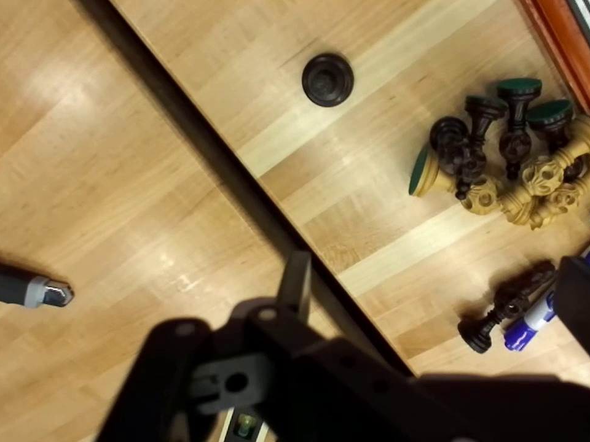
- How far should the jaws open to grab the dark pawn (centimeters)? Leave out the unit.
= 3.7
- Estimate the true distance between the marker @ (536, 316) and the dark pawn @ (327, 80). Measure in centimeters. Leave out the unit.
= 24.0
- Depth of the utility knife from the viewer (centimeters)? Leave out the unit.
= 40.2
